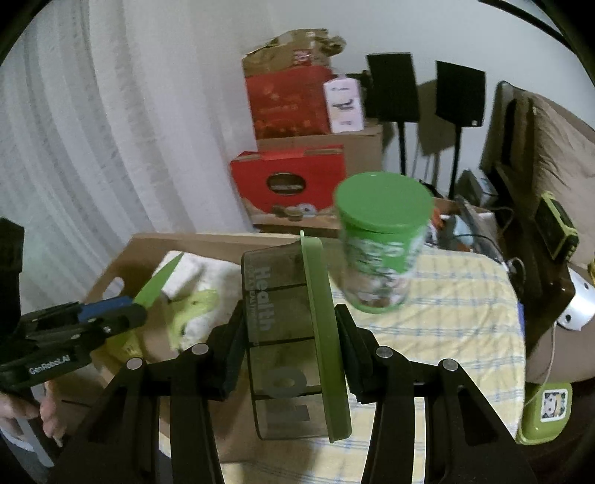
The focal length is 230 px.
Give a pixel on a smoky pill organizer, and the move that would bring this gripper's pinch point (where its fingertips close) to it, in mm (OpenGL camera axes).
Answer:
(283, 335), offset (-5, -2, 35)

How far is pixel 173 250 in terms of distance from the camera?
0.35 metres

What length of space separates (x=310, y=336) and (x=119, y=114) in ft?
1.48

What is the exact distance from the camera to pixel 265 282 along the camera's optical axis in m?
0.11

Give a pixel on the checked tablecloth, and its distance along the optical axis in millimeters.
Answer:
(465, 298), 245 millimeters

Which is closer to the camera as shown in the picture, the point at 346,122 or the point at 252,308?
the point at 252,308

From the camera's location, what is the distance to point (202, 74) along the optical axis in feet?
1.29

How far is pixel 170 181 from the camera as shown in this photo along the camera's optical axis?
0.43 m

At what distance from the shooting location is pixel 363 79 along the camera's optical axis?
0.67 metres

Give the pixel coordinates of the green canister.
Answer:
[383,238]

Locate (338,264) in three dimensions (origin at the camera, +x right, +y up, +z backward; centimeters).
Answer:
(7.1, -2.6, -34.4)

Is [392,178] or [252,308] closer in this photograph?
[252,308]

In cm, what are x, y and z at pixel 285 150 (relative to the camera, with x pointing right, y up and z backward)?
(-1.8, 26.9, -60.4)

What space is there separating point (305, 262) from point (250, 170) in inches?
22.80

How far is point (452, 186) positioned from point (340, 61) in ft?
2.23

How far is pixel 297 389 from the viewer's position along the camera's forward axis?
8.3 centimetres

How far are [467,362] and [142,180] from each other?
1.889 ft

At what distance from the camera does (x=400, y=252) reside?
19.3 cm

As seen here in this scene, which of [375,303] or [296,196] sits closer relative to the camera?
[375,303]

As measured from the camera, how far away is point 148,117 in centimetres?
33.2
